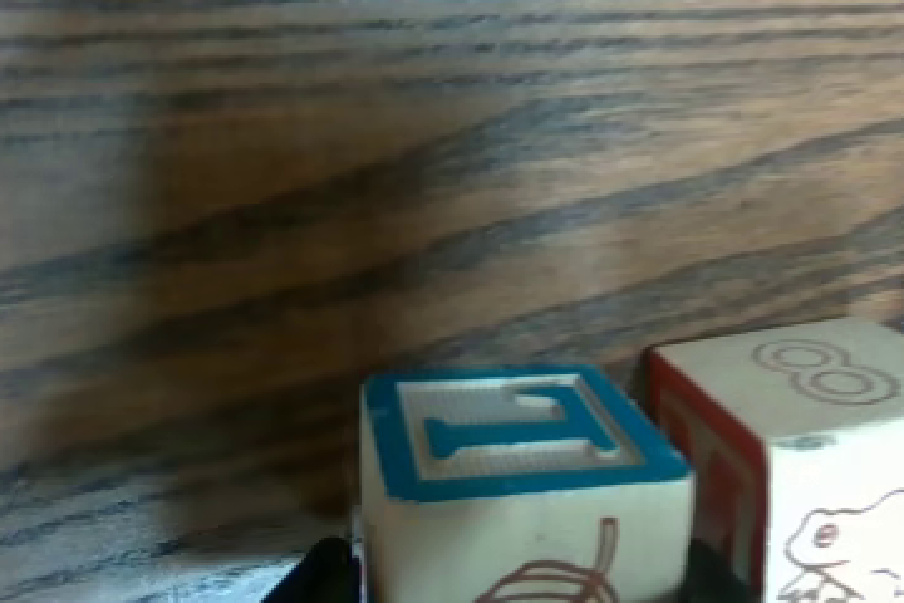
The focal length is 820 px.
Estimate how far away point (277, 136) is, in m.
0.088
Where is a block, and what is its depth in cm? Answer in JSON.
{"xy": [526, 478], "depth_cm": 7.6}
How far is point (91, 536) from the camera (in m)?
0.096
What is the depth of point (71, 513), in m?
0.095
